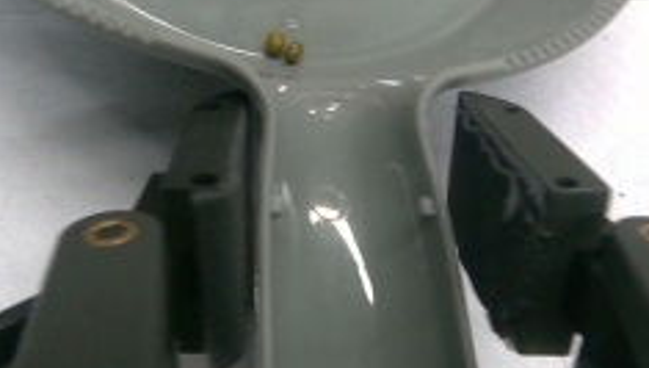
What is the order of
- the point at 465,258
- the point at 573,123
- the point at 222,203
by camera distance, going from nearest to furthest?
the point at 222,203 → the point at 465,258 → the point at 573,123

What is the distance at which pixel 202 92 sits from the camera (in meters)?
0.122

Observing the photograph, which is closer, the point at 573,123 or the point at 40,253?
the point at 40,253

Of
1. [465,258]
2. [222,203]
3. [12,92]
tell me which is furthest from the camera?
[12,92]

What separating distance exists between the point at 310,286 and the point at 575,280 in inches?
1.37

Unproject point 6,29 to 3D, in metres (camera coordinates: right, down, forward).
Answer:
(-0.067, -0.032, 0.125)

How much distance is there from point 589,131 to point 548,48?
0.048m

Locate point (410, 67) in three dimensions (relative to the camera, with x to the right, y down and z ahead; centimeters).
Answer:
(1.6, -2.1, 11.2)

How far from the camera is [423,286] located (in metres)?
0.086

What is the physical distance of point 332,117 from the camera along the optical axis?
101 mm

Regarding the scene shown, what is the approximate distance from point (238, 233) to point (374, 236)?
2.4 centimetres

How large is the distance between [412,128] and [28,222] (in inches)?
2.84

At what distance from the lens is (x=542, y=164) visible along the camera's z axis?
0.077 metres

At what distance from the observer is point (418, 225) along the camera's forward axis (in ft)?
0.299

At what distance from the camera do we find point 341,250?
8.9cm

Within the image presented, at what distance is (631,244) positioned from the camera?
68 millimetres

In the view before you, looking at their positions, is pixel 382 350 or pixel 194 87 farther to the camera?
pixel 194 87

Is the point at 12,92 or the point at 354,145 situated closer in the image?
the point at 354,145

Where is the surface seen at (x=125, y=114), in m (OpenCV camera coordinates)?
(-0.041, -0.014, 0.123)

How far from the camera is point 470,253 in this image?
0.299 feet

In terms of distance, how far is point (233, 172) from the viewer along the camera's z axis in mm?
76

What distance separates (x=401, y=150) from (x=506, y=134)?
0.059 ft

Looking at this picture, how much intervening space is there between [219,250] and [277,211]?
0.059 ft
